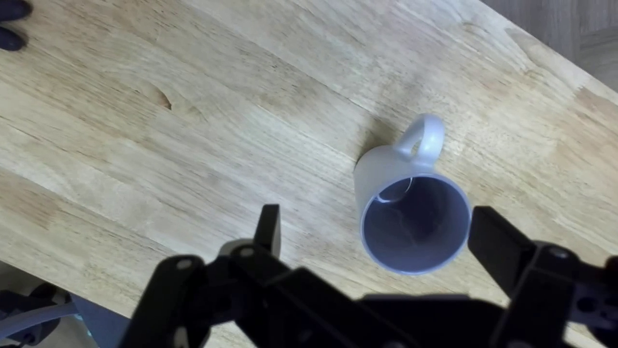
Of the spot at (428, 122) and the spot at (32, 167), the spot at (428, 122) is higher.
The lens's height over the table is 0.372 metres.
